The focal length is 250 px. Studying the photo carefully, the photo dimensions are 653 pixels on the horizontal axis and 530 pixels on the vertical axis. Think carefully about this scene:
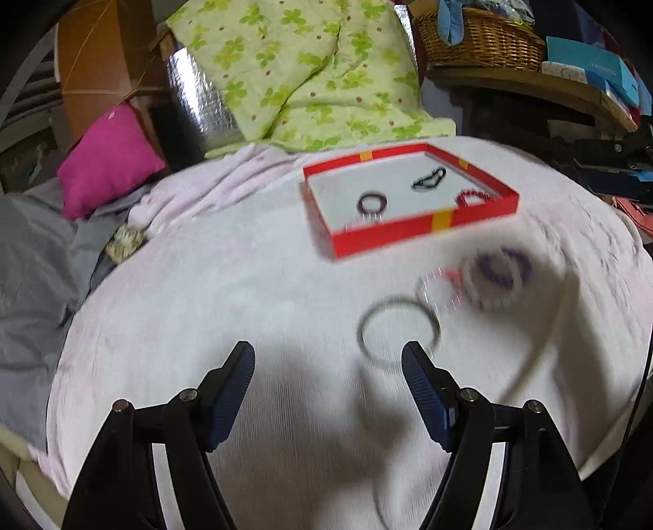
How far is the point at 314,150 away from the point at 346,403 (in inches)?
26.81

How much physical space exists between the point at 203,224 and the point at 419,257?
40.3 centimetres

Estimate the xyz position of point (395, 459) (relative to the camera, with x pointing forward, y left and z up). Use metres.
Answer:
(0.122, -0.043, -0.111)

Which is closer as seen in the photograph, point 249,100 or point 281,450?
point 281,450

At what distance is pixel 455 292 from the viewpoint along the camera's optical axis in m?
0.20

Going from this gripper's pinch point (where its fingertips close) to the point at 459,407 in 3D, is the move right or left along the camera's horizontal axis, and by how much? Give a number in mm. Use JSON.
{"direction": "right", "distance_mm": 44}

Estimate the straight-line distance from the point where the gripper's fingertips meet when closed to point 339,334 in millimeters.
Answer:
70

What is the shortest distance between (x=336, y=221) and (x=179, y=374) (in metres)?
0.25

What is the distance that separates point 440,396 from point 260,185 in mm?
572

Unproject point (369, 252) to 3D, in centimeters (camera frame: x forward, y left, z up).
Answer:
(26.6, -4.7, 3.0)

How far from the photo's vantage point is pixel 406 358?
11.0 centimetres

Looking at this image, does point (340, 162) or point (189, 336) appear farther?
point (340, 162)

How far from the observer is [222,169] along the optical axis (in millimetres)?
529

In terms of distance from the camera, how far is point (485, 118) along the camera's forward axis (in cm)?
83.3

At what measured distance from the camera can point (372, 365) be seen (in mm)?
173

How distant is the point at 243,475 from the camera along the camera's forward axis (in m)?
0.13

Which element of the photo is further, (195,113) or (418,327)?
(195,113)

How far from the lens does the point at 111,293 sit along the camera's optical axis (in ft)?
1.16

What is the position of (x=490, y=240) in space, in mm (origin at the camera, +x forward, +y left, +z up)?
(238, -187, 45)

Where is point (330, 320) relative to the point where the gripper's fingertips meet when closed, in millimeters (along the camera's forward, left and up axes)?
(81, -4, 0)

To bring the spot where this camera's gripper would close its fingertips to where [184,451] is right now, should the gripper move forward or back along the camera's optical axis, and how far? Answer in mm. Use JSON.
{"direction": "back", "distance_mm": 83}

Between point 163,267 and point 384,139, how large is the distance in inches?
25.62

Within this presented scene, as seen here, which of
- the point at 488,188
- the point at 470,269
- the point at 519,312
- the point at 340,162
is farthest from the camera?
the point at 340,162

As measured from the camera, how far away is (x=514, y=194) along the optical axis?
256mm

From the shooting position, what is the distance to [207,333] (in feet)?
0.74

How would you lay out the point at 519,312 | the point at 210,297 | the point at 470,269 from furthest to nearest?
the point at 210,297
the point at 470,269
the point at 519,312

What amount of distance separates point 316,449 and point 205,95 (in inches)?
46.01
